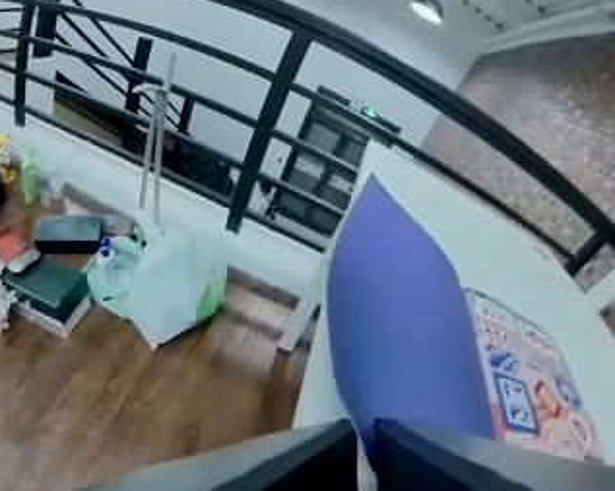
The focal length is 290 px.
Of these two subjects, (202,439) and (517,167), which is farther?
(517,167)

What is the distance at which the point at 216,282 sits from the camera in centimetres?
103.2

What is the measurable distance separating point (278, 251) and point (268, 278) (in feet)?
0.422

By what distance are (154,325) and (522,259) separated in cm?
100.3

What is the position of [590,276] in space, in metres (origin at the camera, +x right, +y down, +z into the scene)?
(1.348, 0.117, 1.004)

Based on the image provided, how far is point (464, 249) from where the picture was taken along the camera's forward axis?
0.373 meters

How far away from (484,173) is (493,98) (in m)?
1.526

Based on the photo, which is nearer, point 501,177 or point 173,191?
point 173,191

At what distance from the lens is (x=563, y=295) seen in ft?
1.388

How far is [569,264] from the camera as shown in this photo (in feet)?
3.181

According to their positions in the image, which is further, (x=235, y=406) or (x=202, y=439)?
(x=235, y=406)

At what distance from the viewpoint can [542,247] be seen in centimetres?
64.5

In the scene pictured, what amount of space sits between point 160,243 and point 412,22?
6099 mm

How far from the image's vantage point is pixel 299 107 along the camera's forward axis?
19.487 feet

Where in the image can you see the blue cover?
(408,323)

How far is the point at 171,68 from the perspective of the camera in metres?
0.736

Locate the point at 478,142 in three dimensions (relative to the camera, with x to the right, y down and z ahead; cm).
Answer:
(199.3, -129.7, 307.9)

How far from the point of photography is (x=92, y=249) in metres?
1.012
